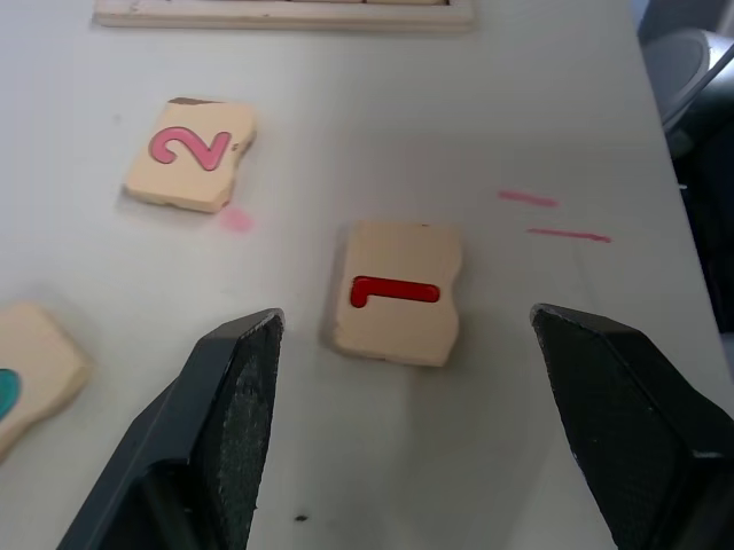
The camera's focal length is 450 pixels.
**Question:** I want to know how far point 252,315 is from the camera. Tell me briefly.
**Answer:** Point 252,315 sits about 4.0 inches away.

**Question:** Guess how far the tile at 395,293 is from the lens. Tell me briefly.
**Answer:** Roughly 4.3 inches from the viewpoint.

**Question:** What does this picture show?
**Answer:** A robot gripper's two dark fingers are on either side of a wooden number piece on a white table, with other wooden pieces nearby.

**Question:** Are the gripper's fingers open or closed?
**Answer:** Open

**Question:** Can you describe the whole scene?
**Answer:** A pale tabletop holds a few light wooden puzzle pieces, one with a red 1, one with a pink 2 and one at the left edge with a teal mark. Two dark gripper fingers reach in from the bottom, and part of a wooden frame or tray shows at the top. There are also some pink and red marks on the table.

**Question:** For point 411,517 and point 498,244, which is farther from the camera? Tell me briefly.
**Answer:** Farther: point 498,244

